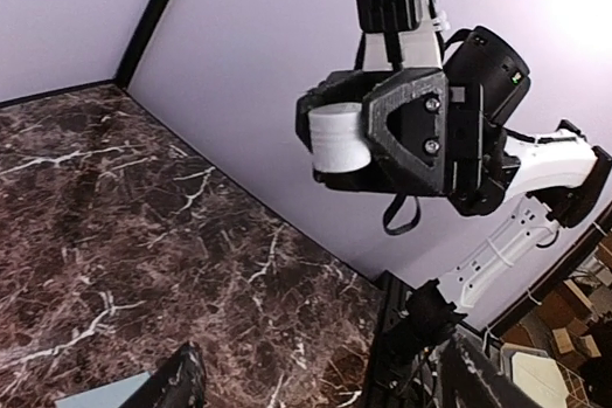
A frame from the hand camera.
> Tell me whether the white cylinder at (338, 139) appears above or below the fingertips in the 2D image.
Above.
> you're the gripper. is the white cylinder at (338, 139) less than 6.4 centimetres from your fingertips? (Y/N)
N.
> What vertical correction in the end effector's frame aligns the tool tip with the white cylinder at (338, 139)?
Up by 2.8 centimetres.
